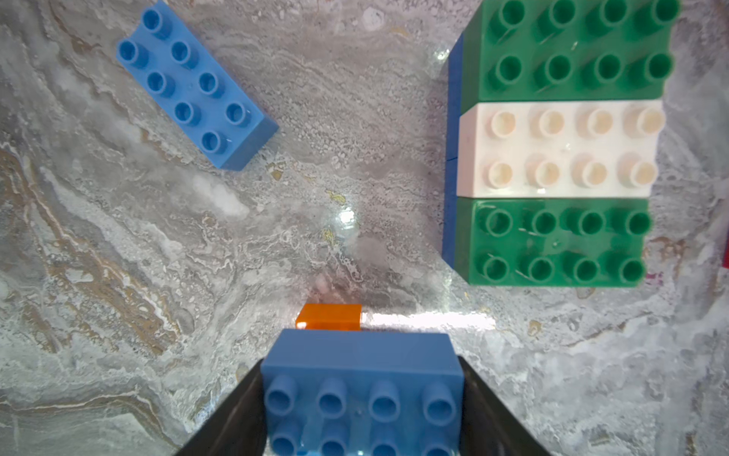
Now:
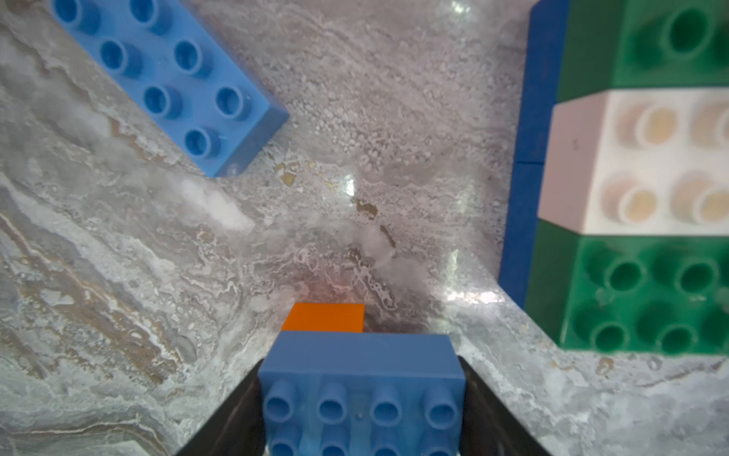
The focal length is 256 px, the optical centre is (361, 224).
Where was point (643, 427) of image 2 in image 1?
[572, 384]
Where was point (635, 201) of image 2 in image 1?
[500, 172]
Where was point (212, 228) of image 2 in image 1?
[214, 214]
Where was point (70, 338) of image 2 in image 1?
[85, 312]
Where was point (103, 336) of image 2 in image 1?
[114, 311]
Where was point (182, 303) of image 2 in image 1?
[185, 279]
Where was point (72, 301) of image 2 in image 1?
[91, 279]
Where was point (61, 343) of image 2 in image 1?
[76, 317]
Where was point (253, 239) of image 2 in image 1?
[247, 223]
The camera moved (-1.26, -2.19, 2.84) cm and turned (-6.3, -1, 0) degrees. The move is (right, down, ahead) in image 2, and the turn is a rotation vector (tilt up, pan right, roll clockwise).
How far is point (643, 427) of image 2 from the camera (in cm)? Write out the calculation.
Match in image 1: (572, 384)
Lens distortion: small, but non-square pixels can throw off triangulation
Estimated depth ≈ 12.1 cm
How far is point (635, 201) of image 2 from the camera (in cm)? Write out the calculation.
Match in image 1: (500, 172)
Lens distortion: small
Corrected for the turn = (500, 172) rotated by (6.3, 1, 0) degrees = (510, 141)
Disparity in x = 510 − 635 = -125 px
Pixels from centre = 510 − 361 = 149 px
Depth = (focal length × move right − pixels from centre × move ahead) / disparity = (256 × (-1.26) − 149 × 2.84) / (-125) = (-322.56 − 423.16) / (-125) = -745.72 / (-125) = 6.0 cm
